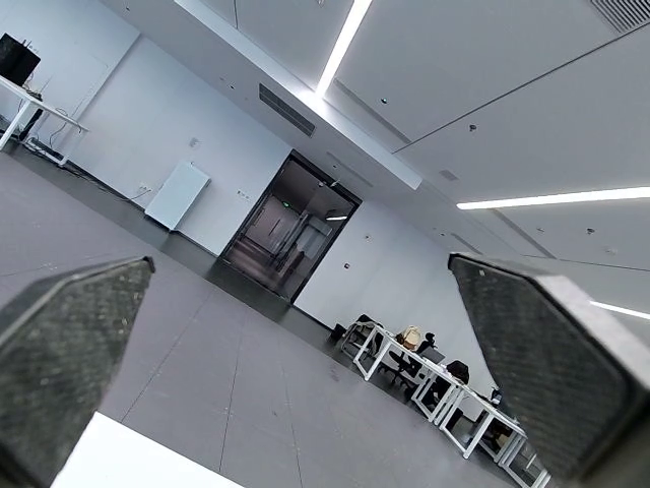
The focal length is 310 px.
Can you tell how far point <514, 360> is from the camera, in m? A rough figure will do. about 0.07 m
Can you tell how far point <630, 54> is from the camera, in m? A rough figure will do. about 1.58 m
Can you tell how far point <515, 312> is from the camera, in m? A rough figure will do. about 0.07 m
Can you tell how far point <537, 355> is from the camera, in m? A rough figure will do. about 0.06 m
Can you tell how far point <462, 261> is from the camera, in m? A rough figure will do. about 0.09 m
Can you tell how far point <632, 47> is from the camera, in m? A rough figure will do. about 1.54 m
